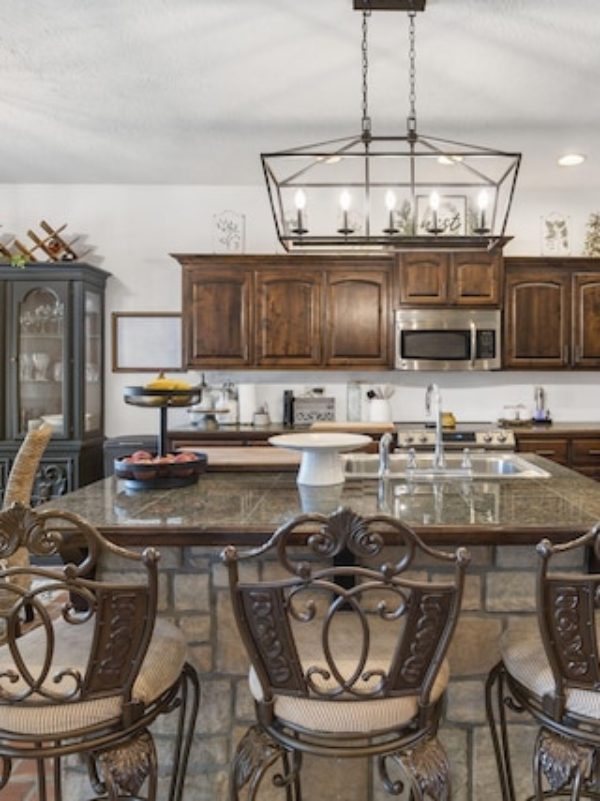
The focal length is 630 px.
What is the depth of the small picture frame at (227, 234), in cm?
494.5
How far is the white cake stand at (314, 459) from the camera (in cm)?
215.0
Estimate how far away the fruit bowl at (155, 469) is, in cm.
213.7
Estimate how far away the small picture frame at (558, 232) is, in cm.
502.0
